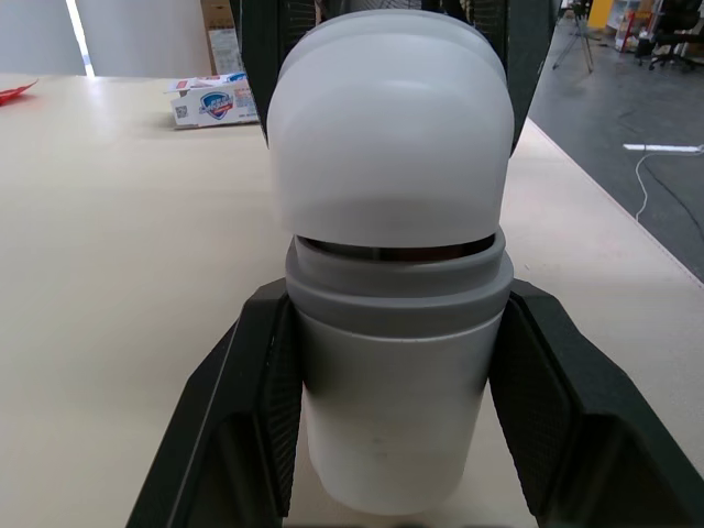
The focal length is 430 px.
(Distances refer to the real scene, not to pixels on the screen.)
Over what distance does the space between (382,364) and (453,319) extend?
14 millimetres

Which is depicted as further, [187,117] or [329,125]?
[187,117]

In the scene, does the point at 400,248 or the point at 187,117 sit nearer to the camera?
the point at 400,248

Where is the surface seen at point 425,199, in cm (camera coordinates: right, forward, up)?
(1.0, 6.2, 0.9)

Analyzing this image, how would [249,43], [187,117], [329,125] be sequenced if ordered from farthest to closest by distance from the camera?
[187,117] > [249,43] > [329,125]

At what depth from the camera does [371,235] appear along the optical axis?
6.4cm

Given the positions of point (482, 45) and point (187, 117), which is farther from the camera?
point (187, 117)

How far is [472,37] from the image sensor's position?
6.7 cm

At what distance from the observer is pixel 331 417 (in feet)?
0.277

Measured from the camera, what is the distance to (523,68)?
0.266 ft

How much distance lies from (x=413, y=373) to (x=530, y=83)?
0.059 meters

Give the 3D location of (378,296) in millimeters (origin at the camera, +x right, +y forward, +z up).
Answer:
(4, 68, -5)

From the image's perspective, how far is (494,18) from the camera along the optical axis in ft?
0.269

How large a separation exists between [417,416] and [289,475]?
0.082 ft

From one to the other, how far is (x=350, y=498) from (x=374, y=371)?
0.038 meters

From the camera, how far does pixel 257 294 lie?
8.0cm

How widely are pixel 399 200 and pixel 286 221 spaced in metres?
0.020

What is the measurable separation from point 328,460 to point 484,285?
0.170ft

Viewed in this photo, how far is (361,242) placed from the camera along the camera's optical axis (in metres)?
0.064

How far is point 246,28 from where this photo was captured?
0.284ft

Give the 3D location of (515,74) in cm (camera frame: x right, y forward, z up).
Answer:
(3.1, 8.1, 3.6)

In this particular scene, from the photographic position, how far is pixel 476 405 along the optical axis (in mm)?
87

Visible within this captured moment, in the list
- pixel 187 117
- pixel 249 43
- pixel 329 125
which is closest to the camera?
pixel 329 125
